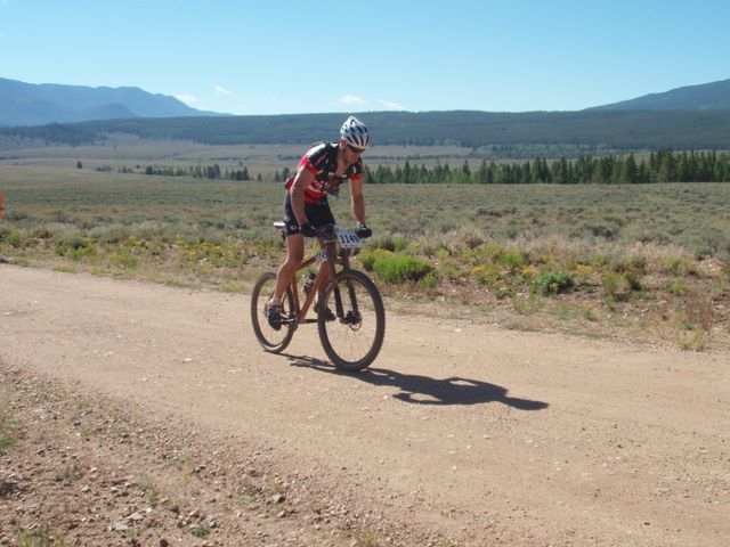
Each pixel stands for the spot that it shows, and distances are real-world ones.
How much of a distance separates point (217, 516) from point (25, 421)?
2.28 m

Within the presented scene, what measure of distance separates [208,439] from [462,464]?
172 centimetres

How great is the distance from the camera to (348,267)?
6.85 metres

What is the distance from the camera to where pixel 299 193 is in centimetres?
658

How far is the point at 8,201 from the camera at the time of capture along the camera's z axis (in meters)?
74.7

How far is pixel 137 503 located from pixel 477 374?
3.10m

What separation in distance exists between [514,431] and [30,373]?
428 cm

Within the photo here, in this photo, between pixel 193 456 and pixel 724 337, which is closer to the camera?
pixel 193 456

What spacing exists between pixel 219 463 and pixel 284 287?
2583 mm

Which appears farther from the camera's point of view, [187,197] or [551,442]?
[187,197]

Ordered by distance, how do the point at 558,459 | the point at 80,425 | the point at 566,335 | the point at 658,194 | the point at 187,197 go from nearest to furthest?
the point at 558,459
the point at 80,425
the point at 566,335
the point at 658,194
the point at 187,197

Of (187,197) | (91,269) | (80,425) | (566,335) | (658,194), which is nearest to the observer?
(80,425)

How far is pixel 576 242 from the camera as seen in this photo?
1738 centimetres

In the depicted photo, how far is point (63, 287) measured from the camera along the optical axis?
1148 centimetres

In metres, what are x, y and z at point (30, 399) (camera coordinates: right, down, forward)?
(-2.65, 1.00, 6.34)

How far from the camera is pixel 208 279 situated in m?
12.6

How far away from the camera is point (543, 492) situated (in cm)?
429

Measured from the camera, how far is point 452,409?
568cm

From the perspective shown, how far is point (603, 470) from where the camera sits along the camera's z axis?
4.54m

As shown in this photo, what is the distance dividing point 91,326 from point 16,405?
261 centimetres

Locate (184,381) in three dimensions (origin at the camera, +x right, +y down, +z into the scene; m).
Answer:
(-1.49, 0.89, 6.62)

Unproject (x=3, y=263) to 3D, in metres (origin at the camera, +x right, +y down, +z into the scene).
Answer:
(-6.52, -0.18, 14.48)

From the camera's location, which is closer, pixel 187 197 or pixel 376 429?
pixel 376 429
